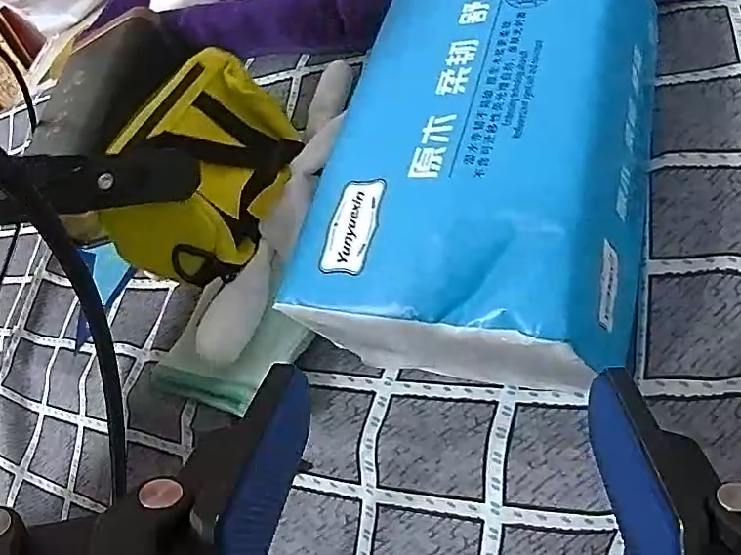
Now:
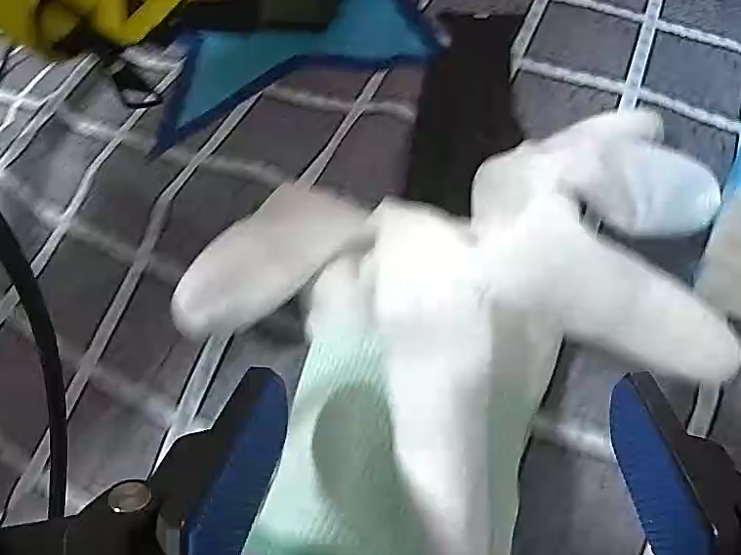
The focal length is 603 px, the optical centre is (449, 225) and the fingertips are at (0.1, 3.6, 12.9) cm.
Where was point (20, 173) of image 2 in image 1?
[11, 384]
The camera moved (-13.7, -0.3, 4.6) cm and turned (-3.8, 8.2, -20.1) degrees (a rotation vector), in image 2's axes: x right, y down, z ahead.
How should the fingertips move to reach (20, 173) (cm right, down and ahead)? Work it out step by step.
Same point in image 1: (11, 384)
Lens distortion: too large to triangulate
Depth by eye: about 19.0 cm
Right of the camera: about -16.6 cm
Down from the camera: about -2.0 cm
From the fingertips = (right, down, depth) - fingertips = (-16.6, -2.0, 19.0) - (0.1, 3.6, 12.9) = (-16.7, -5.6, 6.1) cm
Would closing now pinch that exact spot? no
